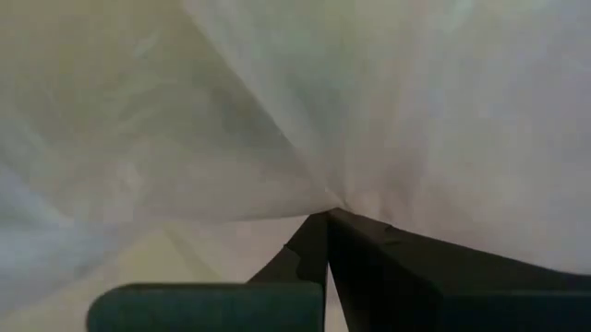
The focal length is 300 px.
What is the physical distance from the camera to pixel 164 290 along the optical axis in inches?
1.46

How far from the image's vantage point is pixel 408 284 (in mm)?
54

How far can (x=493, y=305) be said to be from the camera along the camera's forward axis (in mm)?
33

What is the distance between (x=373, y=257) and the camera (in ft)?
0.23

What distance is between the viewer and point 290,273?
62mm

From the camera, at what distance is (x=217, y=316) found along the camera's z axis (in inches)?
1.41

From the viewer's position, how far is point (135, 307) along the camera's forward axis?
36 millimetres

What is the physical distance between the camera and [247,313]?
35 mm
